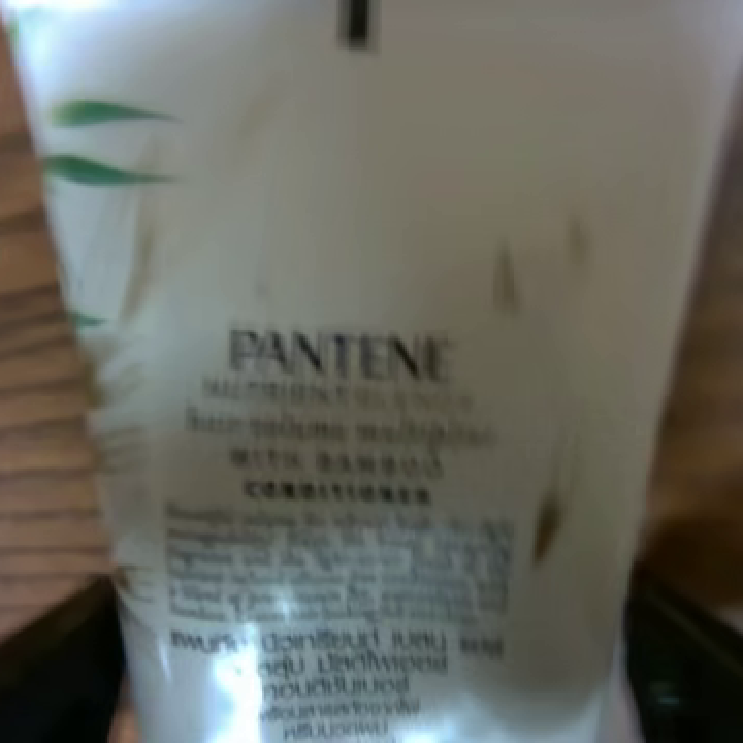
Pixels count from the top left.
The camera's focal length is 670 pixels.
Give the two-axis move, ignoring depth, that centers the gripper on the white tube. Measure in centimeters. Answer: The gripper is lined up with the white tube once it moves 0.1cm to the right and 5.9cm up.
